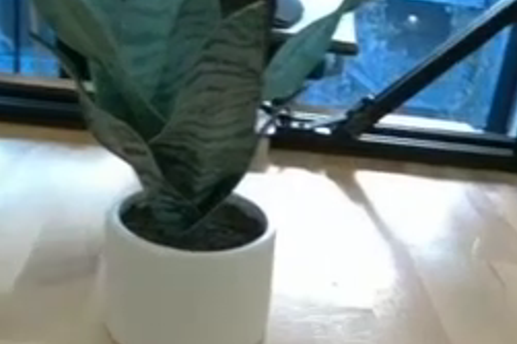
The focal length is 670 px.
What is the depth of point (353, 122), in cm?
73.4
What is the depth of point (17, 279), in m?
0.435
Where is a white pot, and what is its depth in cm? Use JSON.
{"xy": [182, 297], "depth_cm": 36.1}
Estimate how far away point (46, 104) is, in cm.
68.9
